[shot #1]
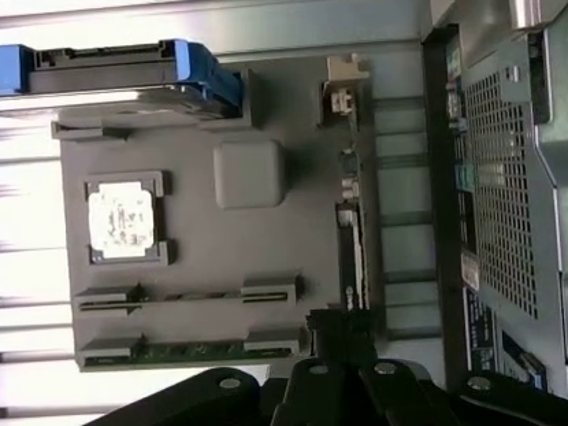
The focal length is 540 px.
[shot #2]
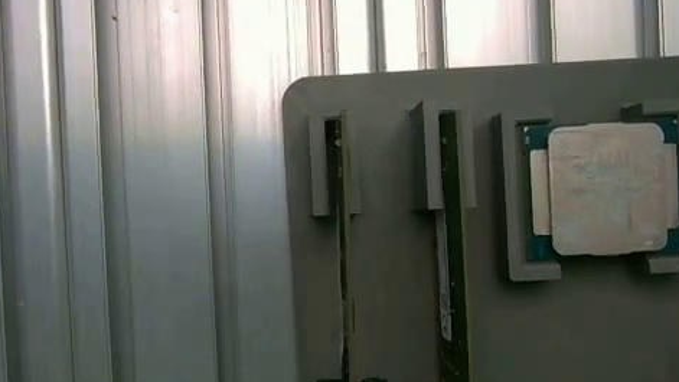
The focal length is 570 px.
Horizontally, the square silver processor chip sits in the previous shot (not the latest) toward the left.
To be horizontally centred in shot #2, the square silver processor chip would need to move left.
